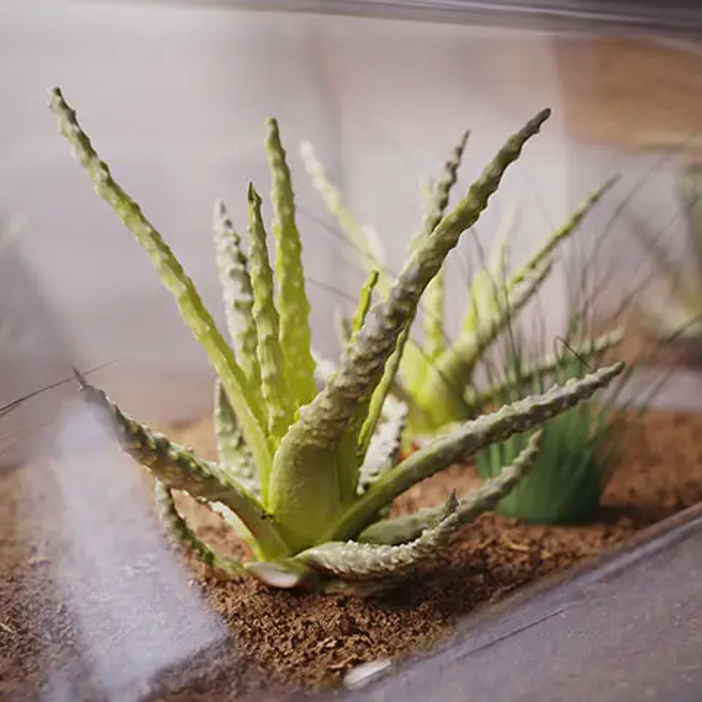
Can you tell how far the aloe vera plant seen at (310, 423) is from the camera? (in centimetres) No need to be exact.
42 centimetres

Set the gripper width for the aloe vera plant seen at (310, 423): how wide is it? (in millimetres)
139 millimetres

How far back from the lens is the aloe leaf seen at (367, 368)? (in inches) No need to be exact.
16 inches

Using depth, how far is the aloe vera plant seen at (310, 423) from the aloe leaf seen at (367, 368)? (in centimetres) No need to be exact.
3 centimetres

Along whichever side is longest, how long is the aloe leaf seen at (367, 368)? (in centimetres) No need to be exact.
12 centimetres

